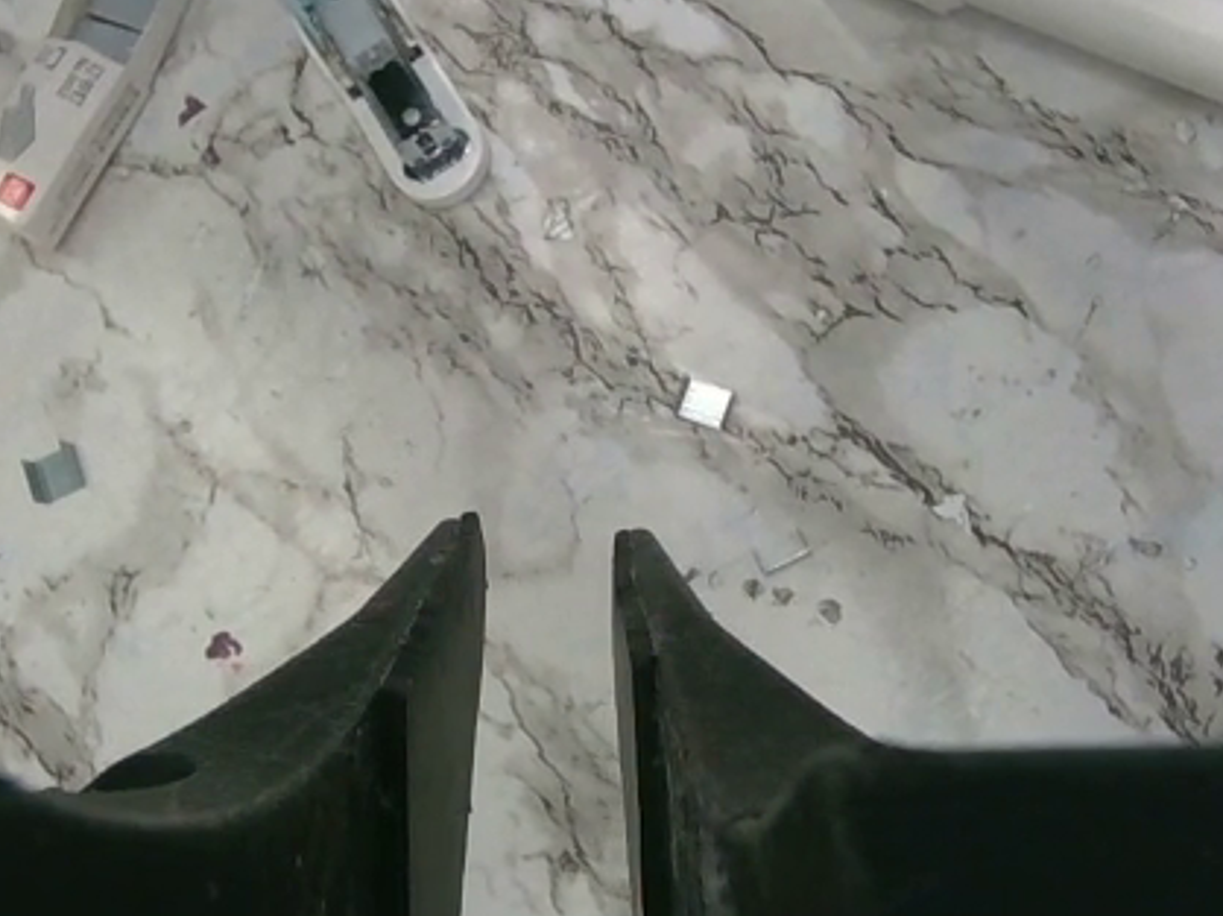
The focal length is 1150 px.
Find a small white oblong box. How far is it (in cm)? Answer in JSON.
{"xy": [74, 103], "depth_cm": 31.4}
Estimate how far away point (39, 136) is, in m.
0.312
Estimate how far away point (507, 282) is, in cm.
30.3
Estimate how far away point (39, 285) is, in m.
0.328
